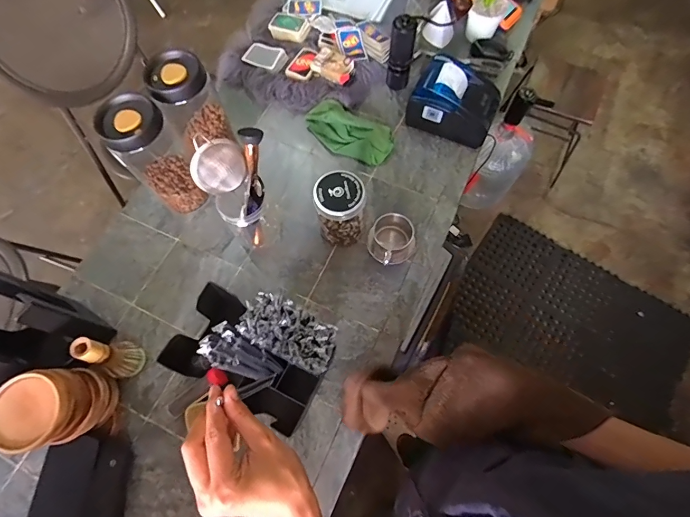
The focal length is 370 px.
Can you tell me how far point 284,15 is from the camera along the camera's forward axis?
37.13 inches

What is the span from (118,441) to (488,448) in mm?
577

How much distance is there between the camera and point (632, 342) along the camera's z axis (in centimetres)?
165.7

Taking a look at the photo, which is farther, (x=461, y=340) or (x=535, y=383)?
(x=461, y=340)

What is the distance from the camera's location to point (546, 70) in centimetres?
178.0

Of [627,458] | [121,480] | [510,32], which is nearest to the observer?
[627,458]

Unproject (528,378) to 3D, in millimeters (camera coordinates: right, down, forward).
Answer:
(237, 156, 479)

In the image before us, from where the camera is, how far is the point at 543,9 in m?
2.189

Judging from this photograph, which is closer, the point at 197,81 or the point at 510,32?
the point at 197,81

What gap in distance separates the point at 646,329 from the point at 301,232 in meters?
1.747

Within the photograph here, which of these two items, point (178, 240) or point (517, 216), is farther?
point (517, 216)

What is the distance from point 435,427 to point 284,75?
2.709 feet

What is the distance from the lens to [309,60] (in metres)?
0.877

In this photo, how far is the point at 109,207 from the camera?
1.790 m

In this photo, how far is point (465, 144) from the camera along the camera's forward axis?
82.1cm

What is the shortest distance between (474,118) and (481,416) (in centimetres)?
56.8

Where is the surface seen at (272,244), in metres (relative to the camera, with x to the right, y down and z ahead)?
(-0.147, -0.028, 0.747)

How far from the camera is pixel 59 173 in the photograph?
85.43 inches

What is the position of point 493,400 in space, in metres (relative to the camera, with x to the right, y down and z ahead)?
(0.194, 0.185, 0.483)

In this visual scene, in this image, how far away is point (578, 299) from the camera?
1.730m

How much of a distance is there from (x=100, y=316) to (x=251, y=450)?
52.6 cm

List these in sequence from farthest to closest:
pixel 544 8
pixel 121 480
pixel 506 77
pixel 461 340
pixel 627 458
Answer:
pixel 544 8 → pixel 461 340 → pixel 506 77 → pixel 121 480 → pixel 627 458

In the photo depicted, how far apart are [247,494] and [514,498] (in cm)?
25.0
